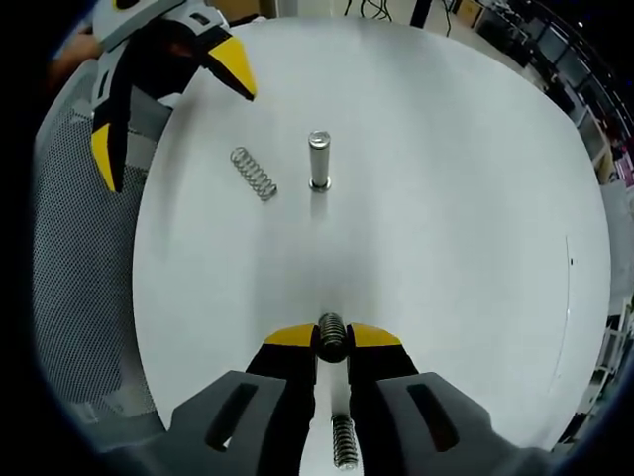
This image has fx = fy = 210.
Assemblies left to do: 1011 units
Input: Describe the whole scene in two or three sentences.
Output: A wide-angle view looks down on a white tabletop with a few small metal parts on it, including a coil spring and a smooth pin. A gripper with yellow-tipped fingers holds a coiled metal part at the bottom, and another yellow-tipped gripper reaches in from the upper left. Cluttered shelves and equipment are visible in the background on the right.
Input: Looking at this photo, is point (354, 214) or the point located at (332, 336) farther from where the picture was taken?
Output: Farther: point (354, 214)
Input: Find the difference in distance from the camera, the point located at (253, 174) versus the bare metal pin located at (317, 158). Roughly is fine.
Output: Estimated 4 centimetres.
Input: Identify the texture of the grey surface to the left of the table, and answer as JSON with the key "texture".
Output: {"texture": "mesh"}
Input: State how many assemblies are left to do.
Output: 1011 units
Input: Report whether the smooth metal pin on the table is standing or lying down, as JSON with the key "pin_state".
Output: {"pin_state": "standing"}
